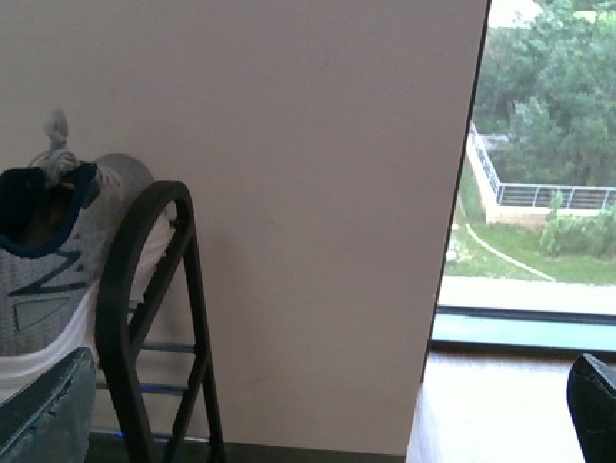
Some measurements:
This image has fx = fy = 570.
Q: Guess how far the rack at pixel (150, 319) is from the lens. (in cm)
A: 38.9 cm
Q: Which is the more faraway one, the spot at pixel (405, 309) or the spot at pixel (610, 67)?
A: the spot at pixel (610, 67)
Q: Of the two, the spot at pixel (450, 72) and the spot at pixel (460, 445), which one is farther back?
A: the spot at pixel (460, 445)
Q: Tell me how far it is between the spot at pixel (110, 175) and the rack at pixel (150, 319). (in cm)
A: 10.4 cm
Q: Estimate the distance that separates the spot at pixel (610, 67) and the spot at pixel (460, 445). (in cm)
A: 62.8 cm
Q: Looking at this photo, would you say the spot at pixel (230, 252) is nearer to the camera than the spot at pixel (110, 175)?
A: no
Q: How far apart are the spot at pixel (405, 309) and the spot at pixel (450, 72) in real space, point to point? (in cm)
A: 25.6 cm
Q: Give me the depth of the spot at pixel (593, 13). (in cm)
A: 80.4 cm
